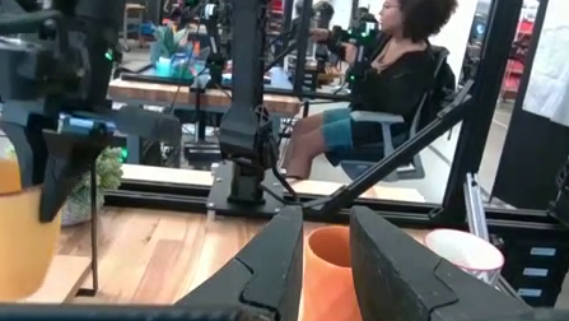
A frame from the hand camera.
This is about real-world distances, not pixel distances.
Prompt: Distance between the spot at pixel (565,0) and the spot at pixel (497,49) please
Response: ~98.2 inches

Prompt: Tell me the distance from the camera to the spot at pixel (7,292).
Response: ~13.2 inches

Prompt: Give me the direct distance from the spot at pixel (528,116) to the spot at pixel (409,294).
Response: ~121.9 inches

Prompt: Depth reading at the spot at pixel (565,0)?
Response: ~98.3 inches

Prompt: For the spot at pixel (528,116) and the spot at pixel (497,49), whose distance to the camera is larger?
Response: The spot at pixel (528,116)

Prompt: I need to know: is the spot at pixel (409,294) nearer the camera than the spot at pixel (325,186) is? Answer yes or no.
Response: Yes

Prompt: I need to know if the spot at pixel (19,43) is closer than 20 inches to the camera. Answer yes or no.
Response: Yes

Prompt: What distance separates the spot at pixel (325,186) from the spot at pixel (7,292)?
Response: ~23.3 inches

